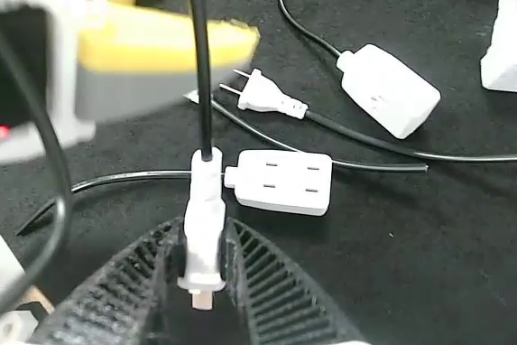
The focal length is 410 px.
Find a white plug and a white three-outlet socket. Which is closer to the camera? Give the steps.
White plug: pixel (204, 205), depth ≈ 12.7 cm
White three-outlet socket: pixel (281, 181), depth ≈ 21.1 cm
Compare the depths: 12.7 < 21.1
Closer: white plug
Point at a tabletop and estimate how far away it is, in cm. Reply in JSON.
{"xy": [446, 273], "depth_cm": 20.9}
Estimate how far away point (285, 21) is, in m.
0.26
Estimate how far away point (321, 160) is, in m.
0.21
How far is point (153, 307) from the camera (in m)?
0.09
